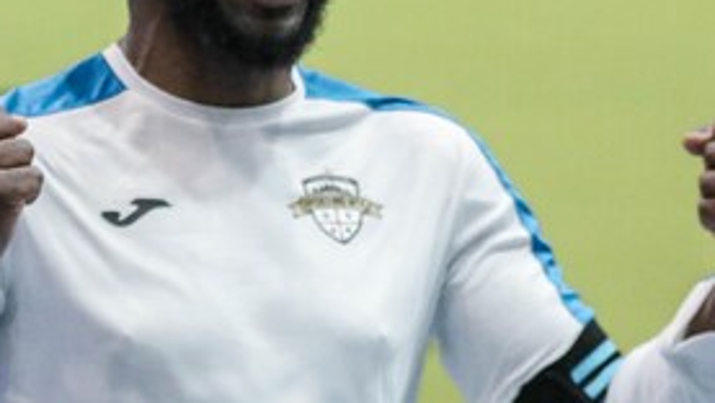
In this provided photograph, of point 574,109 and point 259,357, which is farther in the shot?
point 574,109

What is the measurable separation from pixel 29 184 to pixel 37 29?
15.9m

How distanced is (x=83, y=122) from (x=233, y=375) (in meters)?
0.47

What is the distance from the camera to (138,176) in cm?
393

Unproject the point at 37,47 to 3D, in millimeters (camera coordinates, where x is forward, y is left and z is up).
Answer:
(19275, 2057, 987)

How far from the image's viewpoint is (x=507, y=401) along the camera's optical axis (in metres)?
4.06

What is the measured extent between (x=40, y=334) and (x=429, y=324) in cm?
55

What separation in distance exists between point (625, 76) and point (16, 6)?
4198mm

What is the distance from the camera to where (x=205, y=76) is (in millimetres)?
4005

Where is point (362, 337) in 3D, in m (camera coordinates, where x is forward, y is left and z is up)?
(3.84, -0.01, -0.17)

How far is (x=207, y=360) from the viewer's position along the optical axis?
376cm

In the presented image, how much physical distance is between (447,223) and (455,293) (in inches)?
3.8

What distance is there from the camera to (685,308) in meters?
3.86

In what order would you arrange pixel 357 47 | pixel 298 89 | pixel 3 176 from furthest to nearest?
pixel 357 47 > pixel 298 89 > pixel 3 176

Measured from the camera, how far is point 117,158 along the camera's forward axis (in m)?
3.96

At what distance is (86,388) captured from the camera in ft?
12.4

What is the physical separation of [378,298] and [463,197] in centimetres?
28

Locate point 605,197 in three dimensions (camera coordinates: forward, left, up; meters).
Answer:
(20.26, -1.66, 0.03)

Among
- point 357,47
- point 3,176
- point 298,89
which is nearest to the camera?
point 3,176

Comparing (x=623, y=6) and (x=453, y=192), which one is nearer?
(x=453, y=192)

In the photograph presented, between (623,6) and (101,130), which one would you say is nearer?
(101,130)

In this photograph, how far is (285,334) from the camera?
3810 mm

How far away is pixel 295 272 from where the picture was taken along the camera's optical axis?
3.87 metres
